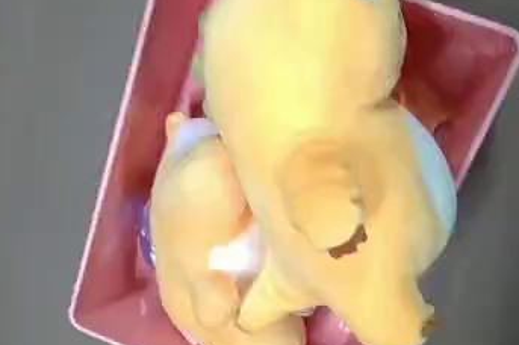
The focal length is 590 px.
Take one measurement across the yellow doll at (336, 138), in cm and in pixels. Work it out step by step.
Actual span: about 11.5 cm
Edge pixels: (228, 155), (420, 126)
Span in the image = sqrt((420 - 228)^2 + (155 - 126)^2) = 194 px
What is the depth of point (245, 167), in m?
0.351
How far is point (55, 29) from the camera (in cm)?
51.6
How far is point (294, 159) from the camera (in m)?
0.318
